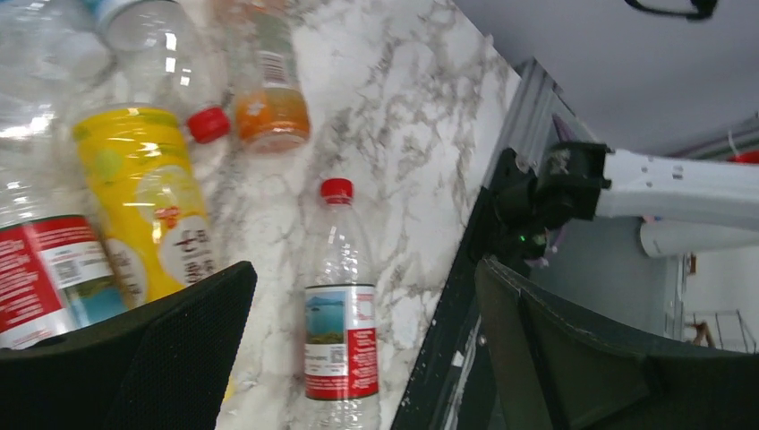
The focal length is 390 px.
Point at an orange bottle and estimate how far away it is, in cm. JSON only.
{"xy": [269, 102], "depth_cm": 32.1}
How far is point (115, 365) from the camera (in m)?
0.071
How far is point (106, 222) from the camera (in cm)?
25.4
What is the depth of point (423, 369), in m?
0.422
